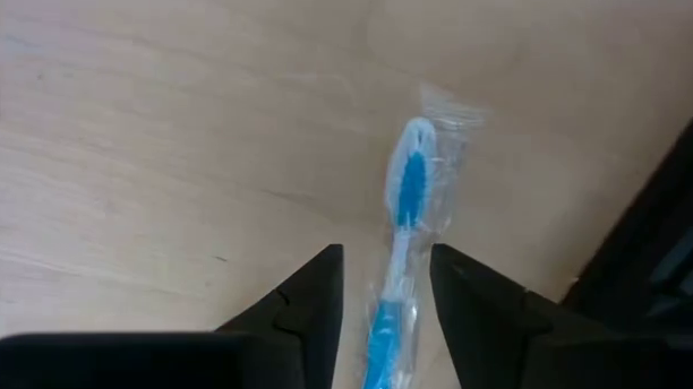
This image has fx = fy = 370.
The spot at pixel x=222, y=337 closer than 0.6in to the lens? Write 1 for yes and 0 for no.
0
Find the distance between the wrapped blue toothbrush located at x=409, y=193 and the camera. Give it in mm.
approx. 122mm
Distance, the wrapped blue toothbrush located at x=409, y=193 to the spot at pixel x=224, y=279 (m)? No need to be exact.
approx. 0.07m
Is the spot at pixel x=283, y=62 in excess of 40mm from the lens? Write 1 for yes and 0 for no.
1
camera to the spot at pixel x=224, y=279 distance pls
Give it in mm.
approx. 132mm
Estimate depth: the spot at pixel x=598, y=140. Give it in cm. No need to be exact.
approx. 12cm
